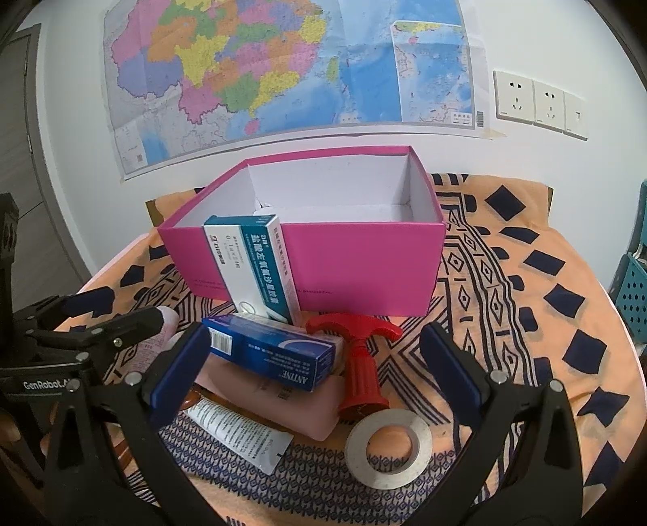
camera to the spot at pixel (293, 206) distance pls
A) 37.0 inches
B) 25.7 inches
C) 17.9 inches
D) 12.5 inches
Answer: C) 17.9 inches
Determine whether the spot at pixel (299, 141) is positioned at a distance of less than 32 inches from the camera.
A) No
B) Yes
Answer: B) Yes
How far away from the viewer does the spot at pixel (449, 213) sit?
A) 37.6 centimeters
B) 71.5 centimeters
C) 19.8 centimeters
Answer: A) 37.6 centimeters
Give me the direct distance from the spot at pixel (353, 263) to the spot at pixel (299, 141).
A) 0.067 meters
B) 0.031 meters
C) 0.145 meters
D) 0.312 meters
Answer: D) 0.312 meters
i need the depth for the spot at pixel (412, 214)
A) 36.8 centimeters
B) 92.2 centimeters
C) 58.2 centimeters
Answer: A) 36.8 centimeters
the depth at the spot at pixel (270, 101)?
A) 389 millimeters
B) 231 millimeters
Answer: A) 389 millimeters
